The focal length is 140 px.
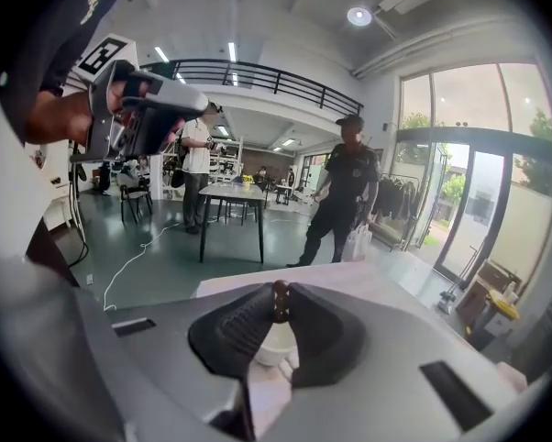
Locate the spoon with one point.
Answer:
(281, 303)

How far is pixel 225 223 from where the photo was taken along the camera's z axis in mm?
2528

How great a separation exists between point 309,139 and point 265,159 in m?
2.01

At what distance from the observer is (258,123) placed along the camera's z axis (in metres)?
4.16

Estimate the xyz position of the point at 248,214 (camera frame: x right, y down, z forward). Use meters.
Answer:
(-0.659, -0.166, 3.319)

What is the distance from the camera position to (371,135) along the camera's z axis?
299.6 centimetres

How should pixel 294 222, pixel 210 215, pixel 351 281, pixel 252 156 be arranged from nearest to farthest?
1. pixel 351 281
2. pixel 210 215
3. pixel 294 222
4. pixel 252 156

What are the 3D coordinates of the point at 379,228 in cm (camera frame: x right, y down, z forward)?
(264.0, 21.7, 302.9)

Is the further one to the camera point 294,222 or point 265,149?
point 265,149

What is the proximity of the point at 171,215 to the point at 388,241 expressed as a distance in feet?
15.28

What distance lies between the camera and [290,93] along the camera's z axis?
283.7 cm

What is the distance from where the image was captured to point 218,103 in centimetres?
245.4

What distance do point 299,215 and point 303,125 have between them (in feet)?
8.30

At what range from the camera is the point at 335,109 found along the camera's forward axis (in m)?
3.16

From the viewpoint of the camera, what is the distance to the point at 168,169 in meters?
2.90

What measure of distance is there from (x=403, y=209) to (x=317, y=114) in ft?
9.90

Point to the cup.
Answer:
[270, 348]

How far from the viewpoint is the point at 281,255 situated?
187.5 centimetres

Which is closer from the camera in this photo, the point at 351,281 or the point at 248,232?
the point at 351,281
